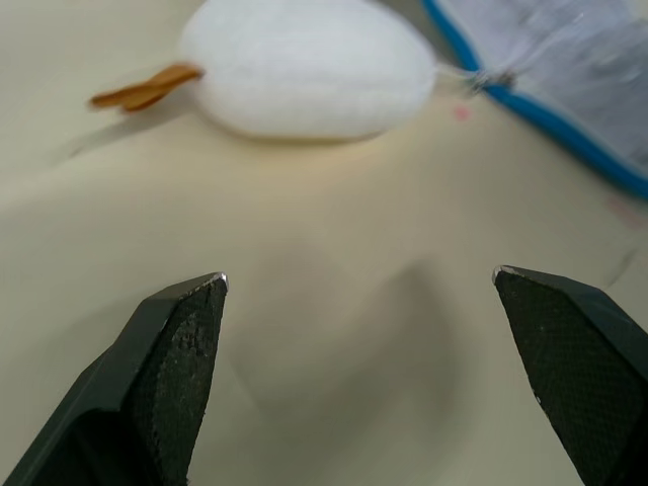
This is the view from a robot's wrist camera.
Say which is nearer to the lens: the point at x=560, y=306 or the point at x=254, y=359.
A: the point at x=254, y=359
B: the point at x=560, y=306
B
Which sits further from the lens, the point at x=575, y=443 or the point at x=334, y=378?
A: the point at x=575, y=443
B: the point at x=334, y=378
B
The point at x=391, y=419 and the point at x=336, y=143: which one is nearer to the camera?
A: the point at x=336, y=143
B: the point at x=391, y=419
B
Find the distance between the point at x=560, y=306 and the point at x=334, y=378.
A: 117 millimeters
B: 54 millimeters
B
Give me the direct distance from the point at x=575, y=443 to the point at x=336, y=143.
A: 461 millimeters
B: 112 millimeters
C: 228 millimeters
B
